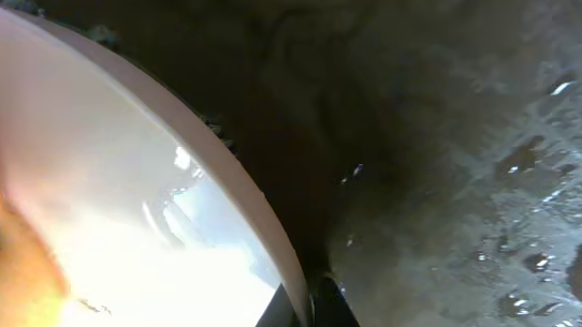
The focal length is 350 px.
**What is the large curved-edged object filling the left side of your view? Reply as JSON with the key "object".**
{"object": "plate or shallow bowl"}

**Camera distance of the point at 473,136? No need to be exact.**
69 mm

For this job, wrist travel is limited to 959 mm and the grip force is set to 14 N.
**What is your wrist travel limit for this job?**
959 mm

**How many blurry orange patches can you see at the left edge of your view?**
Just one

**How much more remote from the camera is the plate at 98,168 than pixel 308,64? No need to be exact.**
38 mm

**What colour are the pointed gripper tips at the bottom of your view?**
The gripper tips are black.

